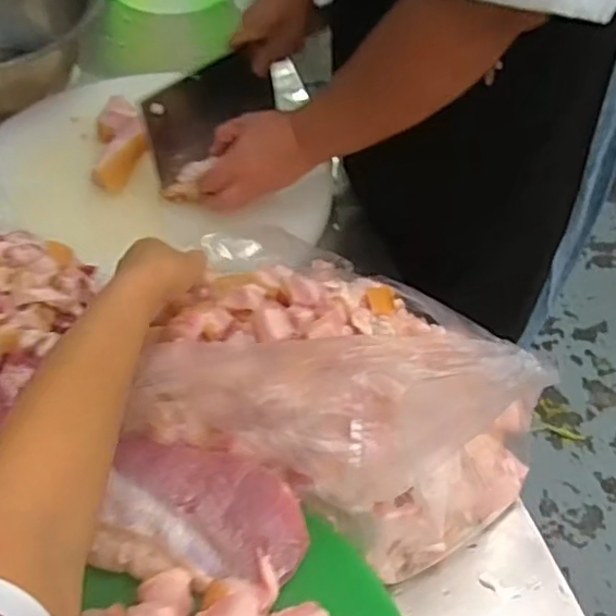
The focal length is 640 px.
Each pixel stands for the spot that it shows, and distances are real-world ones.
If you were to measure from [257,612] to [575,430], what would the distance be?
1118 millimetres

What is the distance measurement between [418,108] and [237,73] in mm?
226

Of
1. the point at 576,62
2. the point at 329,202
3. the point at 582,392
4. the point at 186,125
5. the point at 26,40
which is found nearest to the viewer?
the point at 576,62

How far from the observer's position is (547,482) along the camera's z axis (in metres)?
1.213

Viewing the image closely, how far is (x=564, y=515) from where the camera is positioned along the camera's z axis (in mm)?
1170

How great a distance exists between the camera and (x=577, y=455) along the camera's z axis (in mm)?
1266

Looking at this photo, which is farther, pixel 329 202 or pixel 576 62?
pixel 329 202

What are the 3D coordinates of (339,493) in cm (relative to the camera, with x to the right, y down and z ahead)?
(2.1, 12.8, 42.5)

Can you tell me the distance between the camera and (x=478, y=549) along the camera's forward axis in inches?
18.27

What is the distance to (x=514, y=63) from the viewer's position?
26.50 inches

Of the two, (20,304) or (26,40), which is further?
(26,40)

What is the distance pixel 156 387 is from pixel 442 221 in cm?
47.2

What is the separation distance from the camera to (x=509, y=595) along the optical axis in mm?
433

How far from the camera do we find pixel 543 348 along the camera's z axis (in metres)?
1.462

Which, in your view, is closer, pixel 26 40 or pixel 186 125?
pixel 186 125

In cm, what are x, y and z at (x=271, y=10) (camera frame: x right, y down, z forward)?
(-3.9, -30.9, 71.8)

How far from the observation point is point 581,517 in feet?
3.826

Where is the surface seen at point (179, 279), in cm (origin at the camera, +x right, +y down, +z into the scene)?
(-9.6, -2.0, 47.7)

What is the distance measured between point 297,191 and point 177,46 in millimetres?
500

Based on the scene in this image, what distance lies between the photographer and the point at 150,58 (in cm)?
113.3

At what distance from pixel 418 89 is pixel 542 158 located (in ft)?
0.621

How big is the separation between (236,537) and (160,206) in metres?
0.471

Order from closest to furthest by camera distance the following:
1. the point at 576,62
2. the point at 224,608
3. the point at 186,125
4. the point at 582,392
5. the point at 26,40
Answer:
1. the point at 224,608
2. the point at 576,62
3. the point at 186,125
4. the point at 26,40
5. the point at 582,392
